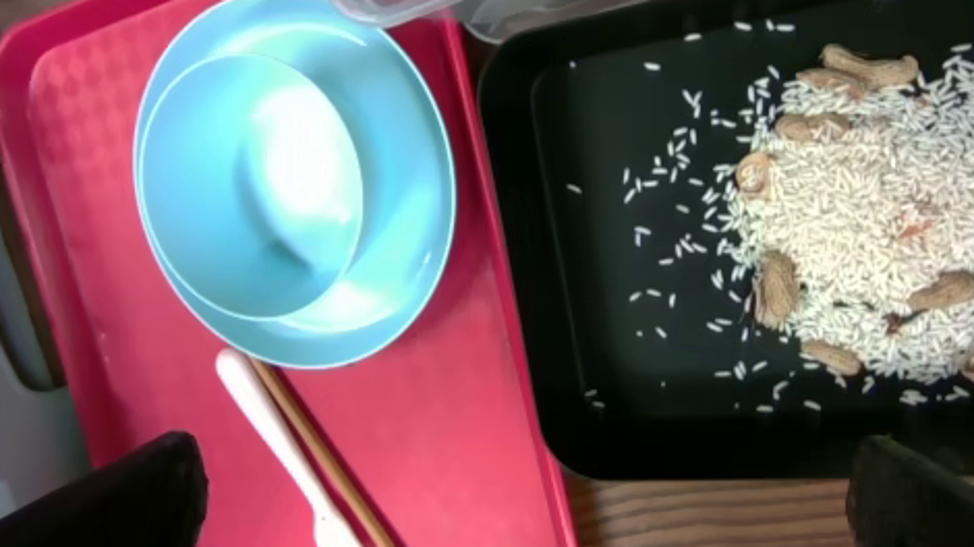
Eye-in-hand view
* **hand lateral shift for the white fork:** left: 0.106 m
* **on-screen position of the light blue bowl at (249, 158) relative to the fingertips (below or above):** above
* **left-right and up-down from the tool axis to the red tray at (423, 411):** left: 0.054 m, down: 0.162 m
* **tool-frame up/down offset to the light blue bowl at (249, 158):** down: 0.044 m
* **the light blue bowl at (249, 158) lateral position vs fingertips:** left: 0.145 m
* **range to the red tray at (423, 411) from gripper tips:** 0.264 m
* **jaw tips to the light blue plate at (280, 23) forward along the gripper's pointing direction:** 0.259 m
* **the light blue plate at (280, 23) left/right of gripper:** left
